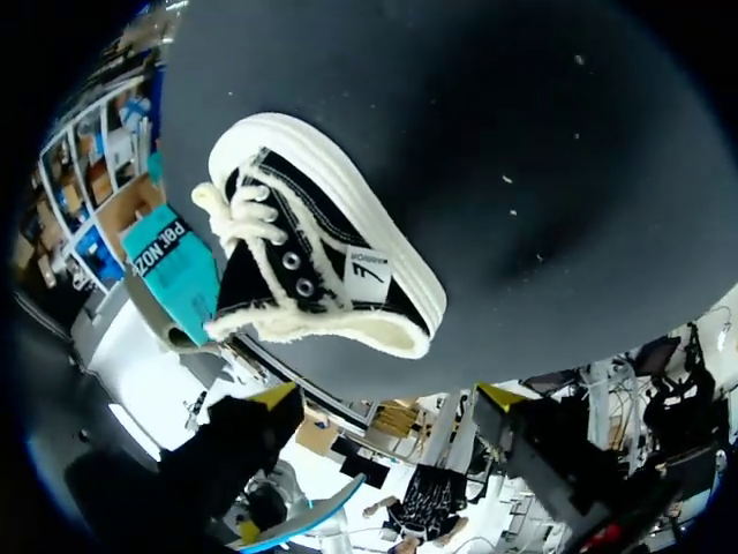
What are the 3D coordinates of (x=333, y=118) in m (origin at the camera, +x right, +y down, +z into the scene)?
(-0.036, -0.125, 0.135)

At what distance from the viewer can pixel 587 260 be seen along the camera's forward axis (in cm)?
12.5

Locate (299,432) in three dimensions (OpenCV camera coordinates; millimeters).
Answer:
(-638, 1019, 1514)

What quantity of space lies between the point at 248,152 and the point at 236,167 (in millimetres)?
17

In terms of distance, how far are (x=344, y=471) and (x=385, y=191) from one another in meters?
3.331

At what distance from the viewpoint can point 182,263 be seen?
1.118 ft

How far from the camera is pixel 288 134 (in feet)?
0.431

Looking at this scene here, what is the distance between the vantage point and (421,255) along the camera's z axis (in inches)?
7.60

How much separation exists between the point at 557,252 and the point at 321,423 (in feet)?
5.624

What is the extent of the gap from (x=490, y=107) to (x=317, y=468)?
3.493 m

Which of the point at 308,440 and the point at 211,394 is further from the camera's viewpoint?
the point at 211,394

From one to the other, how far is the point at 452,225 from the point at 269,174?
0.131 m

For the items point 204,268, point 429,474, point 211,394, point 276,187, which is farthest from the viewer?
point 211,394

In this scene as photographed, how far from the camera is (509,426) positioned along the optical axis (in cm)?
6.6

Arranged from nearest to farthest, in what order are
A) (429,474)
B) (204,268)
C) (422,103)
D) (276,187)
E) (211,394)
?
(422,103)
(276,187)
(204,268)
(429,474)
(211,394)

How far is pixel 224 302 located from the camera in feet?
0.397

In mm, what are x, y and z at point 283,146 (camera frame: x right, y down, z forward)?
(-70, -102, 132)

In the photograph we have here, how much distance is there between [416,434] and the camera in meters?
3.064

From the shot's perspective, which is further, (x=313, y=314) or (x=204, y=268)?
(x=204, y=268)

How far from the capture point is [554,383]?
2.752ft

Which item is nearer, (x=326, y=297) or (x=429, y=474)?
(x=326, y=297)

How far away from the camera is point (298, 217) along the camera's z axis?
0.457ft

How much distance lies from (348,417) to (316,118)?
147.8 centimetres
